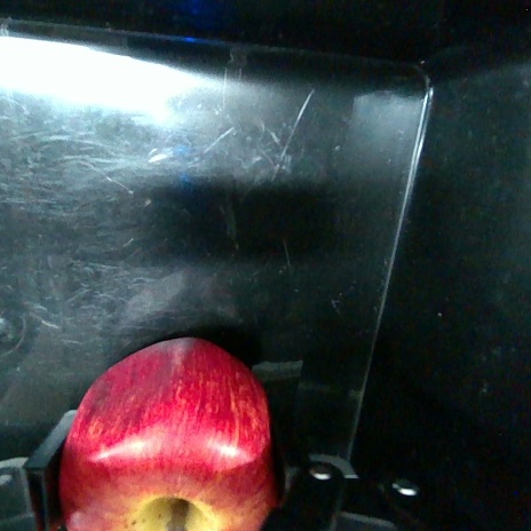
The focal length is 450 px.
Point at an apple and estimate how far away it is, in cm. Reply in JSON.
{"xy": [168, 450], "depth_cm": 11.0}
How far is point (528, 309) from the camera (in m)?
0.11
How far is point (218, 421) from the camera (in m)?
0.12
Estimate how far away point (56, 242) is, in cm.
16.4
